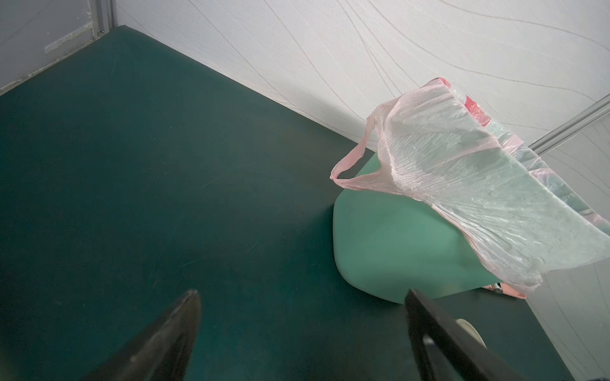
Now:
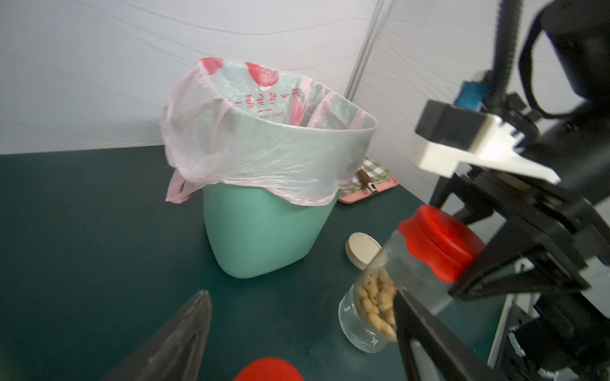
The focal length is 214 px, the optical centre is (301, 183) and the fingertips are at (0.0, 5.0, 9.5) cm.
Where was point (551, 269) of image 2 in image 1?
out of view
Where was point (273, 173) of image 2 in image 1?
[487, 228]
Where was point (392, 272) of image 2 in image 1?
out of view
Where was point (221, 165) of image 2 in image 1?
[441, 191]
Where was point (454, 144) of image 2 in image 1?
out of view
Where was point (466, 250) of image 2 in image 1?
out of view
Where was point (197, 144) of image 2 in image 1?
[414, 155]
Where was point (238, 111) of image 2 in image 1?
[508, 156]
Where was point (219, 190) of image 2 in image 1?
[401, 203]
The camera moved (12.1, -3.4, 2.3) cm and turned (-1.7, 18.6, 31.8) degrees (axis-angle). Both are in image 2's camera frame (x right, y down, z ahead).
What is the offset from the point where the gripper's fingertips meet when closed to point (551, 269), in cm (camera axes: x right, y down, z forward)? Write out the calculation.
Same point in image 1: out of view, so can't triangulate
Depth ≈ 14.1 cm
Right of the camera ≈ 16.5 cm
Down from the camera ≈ 5.3 cm
Offset = (right, down, depth) − fingertips = (16.5, 5.3, 14.1) − (0.0, 5.0, 9.5) = (16.5, 0.3, 4.6) cm
Between the fingers? no
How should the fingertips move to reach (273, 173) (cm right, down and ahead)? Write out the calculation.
Same point in image 1: (487, 228)
Lens distortion: small
Corrected for the turn = (487, 228) rotated by (1.7, -18.6, -31.8) degrees = (387, 145)
Shift in x = 387 − 273 = 114 px
Pixels from centre = 387 − 301 = 86 px
Depth = (focal length × move right − pixels from centre × move ahead) ÷ shift = (214 × 12.1 − 86 × 2.3) ÷ 114 = (2589.4 − 197.8) ÷ 114 = 2391.6 ÷ 114 = 21.0 cm
Right of the camera = (x − centre x) × depth ÷ focal length = (273 − 301) × 21.0 ÷ 214 = -2.7 cm
Down from the camera = (y − centre y) × depth ÷ focal length = (173 − 183) × 21.0 ÷ 214 = -1.0 cm
Offset = (right, down, depth) − fingertips = (-2.7, -1.0, 21.0) − (0.0, 5.0, 9.5) = (-2.7, -6.0, 11.5) cm
Between the fingers? no
